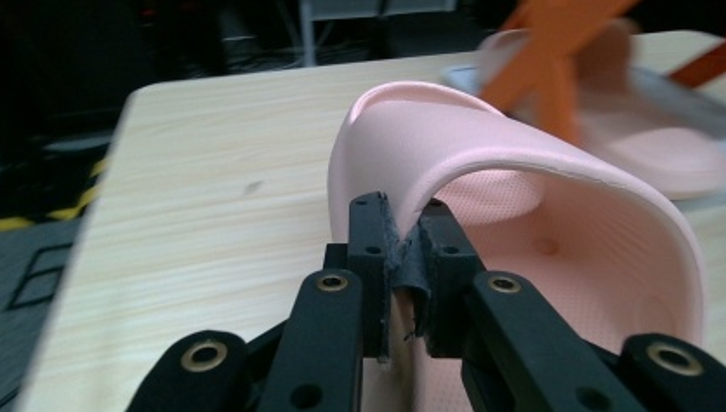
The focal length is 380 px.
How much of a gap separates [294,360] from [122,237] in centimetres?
24.4

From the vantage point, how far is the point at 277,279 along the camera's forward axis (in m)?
0.223

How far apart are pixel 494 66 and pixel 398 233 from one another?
1.083ft

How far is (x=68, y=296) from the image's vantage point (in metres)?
0.213

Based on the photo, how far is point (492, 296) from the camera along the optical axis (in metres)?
0.068

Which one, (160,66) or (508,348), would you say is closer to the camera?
(508,348)

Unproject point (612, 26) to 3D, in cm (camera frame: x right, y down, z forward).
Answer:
(20.5, -14.7, 30.7)

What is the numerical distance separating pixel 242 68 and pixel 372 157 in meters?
2.118

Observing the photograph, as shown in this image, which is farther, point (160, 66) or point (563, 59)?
point (160, 66)

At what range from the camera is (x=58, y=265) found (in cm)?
102.4

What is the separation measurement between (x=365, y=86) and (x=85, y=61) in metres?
1.334

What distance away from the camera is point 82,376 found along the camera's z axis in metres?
0.179

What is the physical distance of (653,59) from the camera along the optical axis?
49.5cm

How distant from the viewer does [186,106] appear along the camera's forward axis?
0.384 m

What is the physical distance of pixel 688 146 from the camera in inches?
10.13

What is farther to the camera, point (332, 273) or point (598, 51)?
point (598, 51)

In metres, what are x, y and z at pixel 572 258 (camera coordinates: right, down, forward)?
(0.095, 0.024, 0.171)
